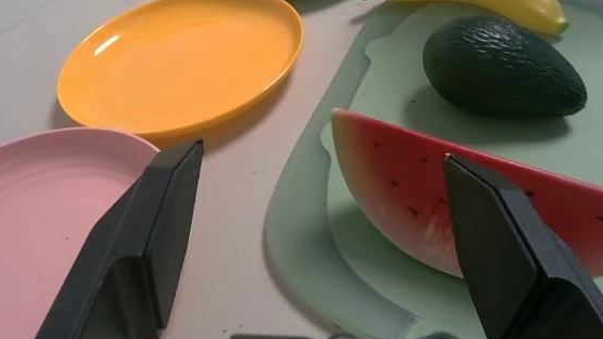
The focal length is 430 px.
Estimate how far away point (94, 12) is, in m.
0.450
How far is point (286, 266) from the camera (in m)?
0.208
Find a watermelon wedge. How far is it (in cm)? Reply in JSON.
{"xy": [389, 163], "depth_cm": 17.4}
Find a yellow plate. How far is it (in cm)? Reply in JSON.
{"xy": [178, 64], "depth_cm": 35.5}
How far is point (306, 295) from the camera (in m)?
0.195
